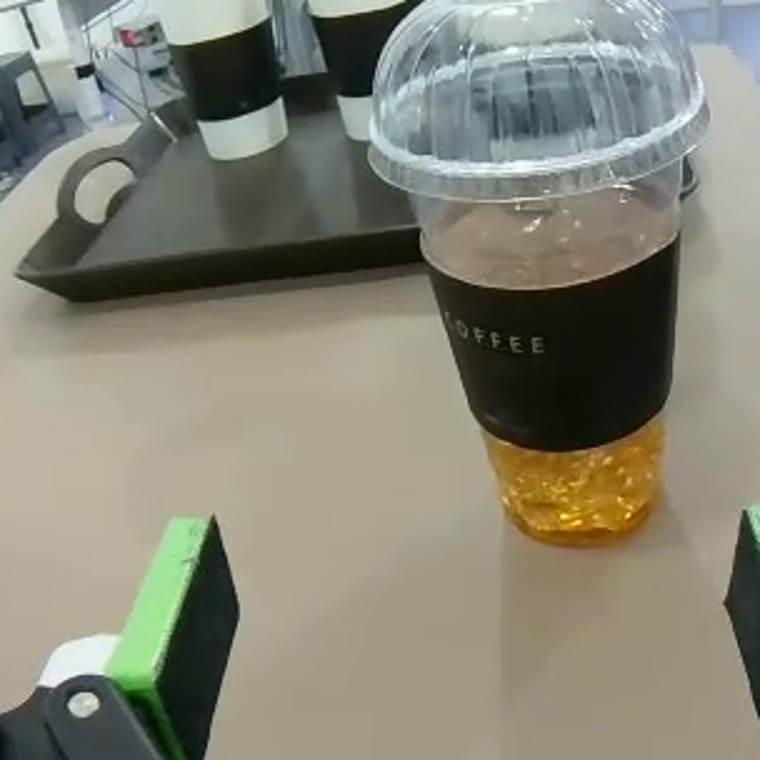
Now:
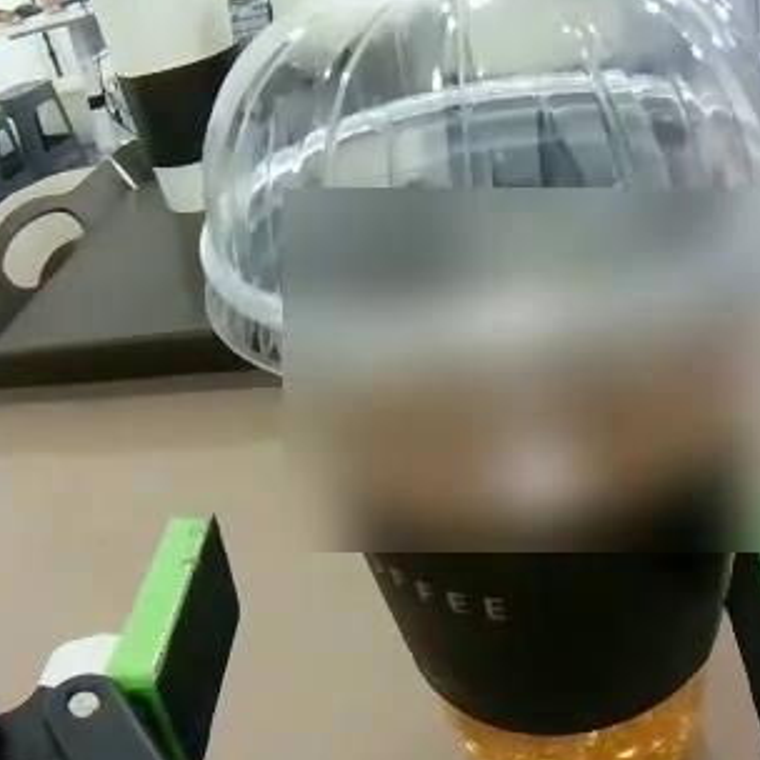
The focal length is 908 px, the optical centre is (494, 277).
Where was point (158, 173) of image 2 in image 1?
[202, 126]
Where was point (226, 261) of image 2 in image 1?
[394, 142]
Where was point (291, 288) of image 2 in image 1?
[438, 152]
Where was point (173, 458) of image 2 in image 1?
[251, 341]
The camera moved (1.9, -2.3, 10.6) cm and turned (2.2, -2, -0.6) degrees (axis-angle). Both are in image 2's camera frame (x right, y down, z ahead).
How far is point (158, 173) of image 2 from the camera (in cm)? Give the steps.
In image 1: (202, 126)
Lens distortion: too large to triangulate
Depth: about 53.1 cm
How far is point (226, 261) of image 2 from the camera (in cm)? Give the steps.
In image 1: (394, 142)
Lens distortion: too large to triangulate
Depth: about 11.8 cm
